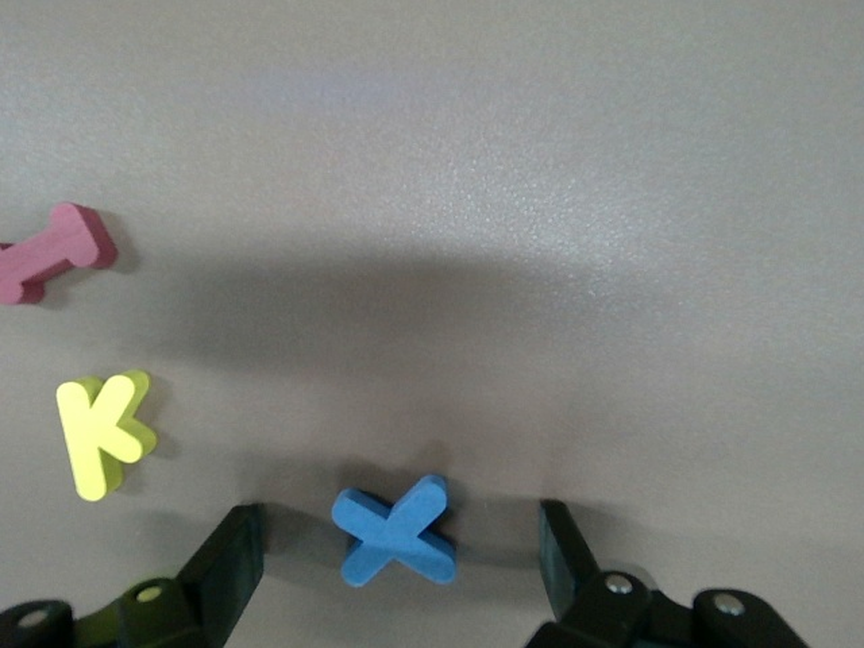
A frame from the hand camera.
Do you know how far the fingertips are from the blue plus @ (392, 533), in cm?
2.6

